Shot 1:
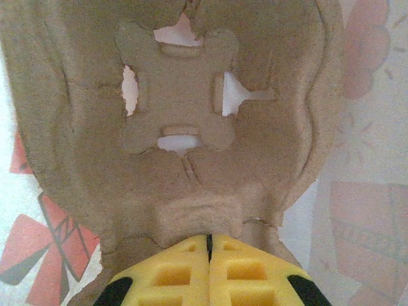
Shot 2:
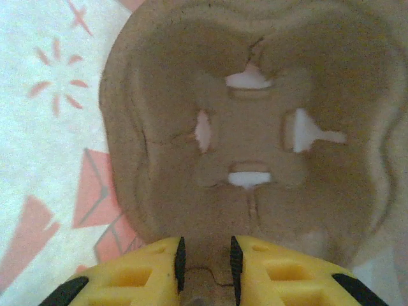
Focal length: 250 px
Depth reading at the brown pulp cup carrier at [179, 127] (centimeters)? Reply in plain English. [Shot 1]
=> 12.4 centimetres or so.
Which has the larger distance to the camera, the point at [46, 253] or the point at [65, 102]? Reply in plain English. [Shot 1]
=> Looks like the point at [46, 253].
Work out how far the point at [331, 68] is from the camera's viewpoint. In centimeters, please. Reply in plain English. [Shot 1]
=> I'd estimate 9.4 centimetres.
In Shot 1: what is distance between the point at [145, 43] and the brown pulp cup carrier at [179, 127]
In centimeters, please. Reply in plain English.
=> I get 4.1 centimetres.
